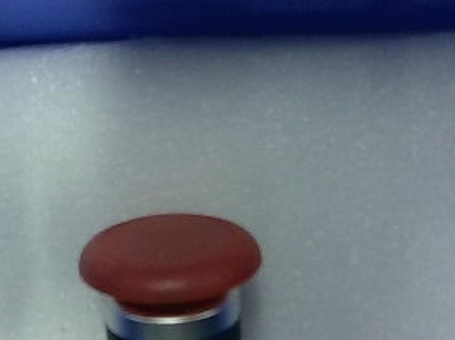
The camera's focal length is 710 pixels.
**Question:** Tell me how far into the scene the red button sits, measured from the camera. Give it in inches.
**Answer:** 6 in

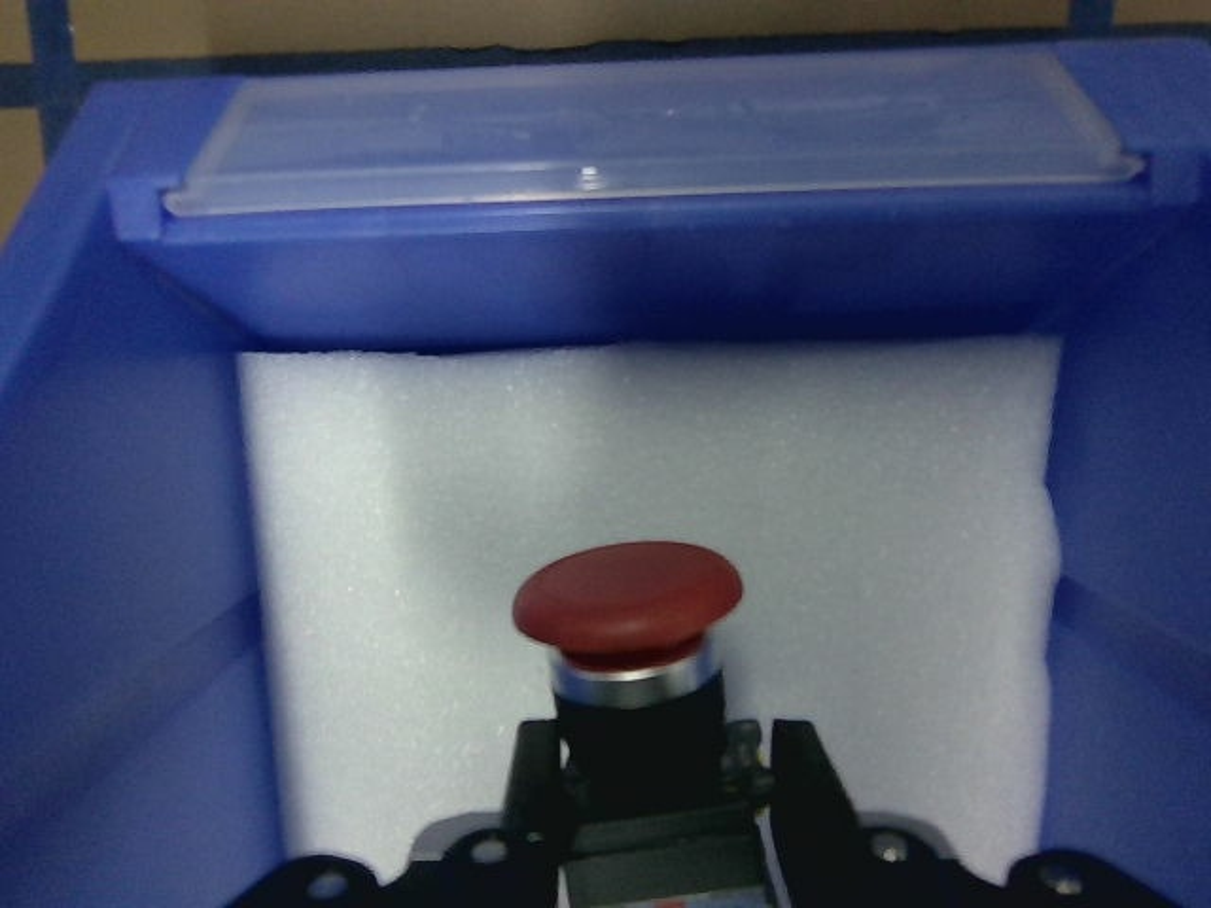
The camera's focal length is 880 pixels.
**Question:** Tell me how far into the scene the red button sits, measured from the camera. Give it in inches.
**Answer:** 6 in

